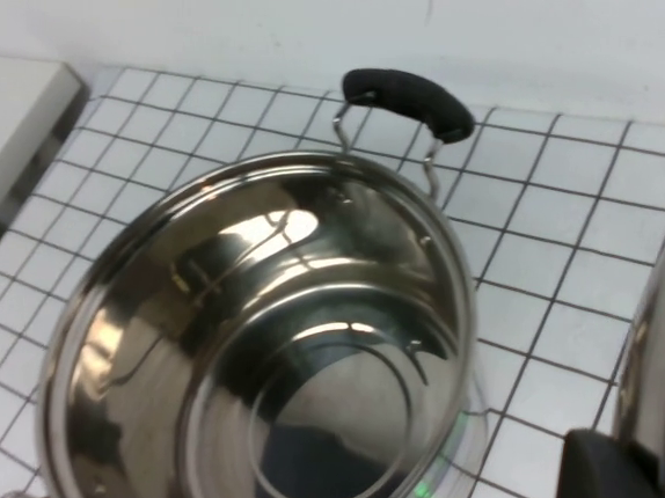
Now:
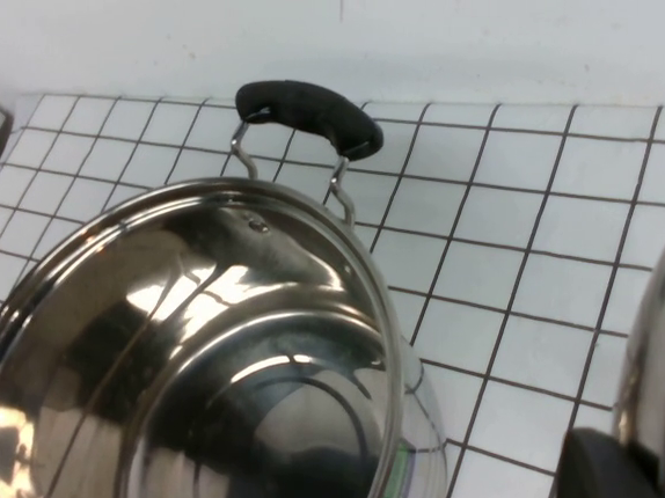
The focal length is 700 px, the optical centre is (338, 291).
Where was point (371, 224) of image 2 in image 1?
hidden
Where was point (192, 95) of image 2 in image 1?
[269, 81]
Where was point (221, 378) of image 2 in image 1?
[285, 334]
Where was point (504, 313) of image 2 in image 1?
[549, 300]
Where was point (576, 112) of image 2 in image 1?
[631, 128]
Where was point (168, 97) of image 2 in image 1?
[245, 81]
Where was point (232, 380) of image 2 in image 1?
[294, 338]
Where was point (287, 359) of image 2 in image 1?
[346, 326]
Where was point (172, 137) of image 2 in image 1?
[247, 118]
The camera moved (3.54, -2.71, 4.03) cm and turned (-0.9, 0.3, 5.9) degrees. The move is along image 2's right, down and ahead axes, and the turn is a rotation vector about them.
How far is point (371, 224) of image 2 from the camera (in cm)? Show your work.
Match in image 1: hidden, so can't triangulate
Depth ≈ 46.3 cm
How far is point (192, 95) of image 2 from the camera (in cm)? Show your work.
Match in image 1: (269, 81)
Lens distortion: small
Corrected for the turn = (269, 81) rotated by (0.9, -0.3, -5.9) degrees = (243, 77)
Shift in x = 243 − 192 = 51 px
Pixels from centre = 243 − 338 = -95 px
Depth = (focal length × move right − pixels from centre × move ahead) / shift = (700 × 3.54 − (-95) × 4.03) / 51 = (2478 − (-382.85)) / 51 = 2860.85 / 51 = 56.1 cm
